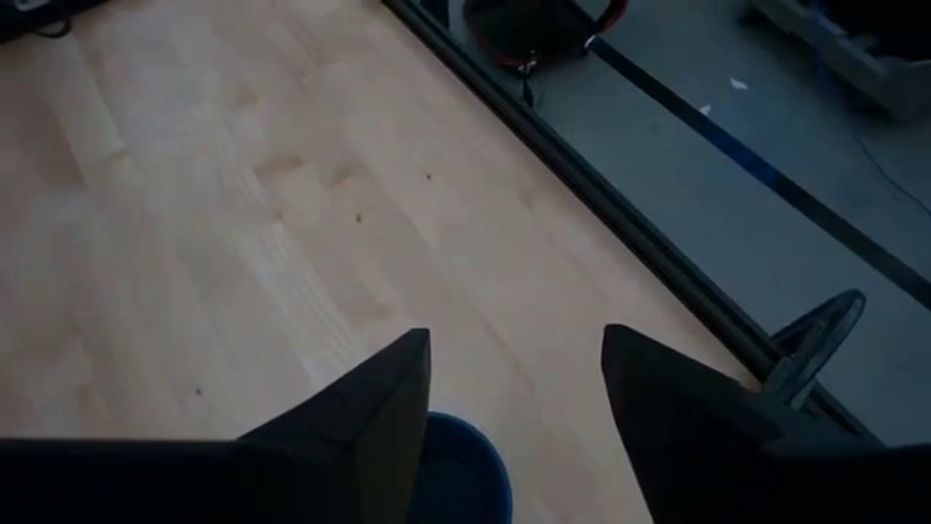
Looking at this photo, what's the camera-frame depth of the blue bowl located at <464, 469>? That's 9.0 inches.
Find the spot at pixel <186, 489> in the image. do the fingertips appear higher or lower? The fingertips are higher in the image.
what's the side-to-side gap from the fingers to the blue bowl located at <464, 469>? Probably 0.5 inches left.
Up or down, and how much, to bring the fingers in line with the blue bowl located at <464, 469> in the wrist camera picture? 4.6 inches down in the wrist view.
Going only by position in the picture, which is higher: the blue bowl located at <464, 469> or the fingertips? The fingertips are higher in the picture.
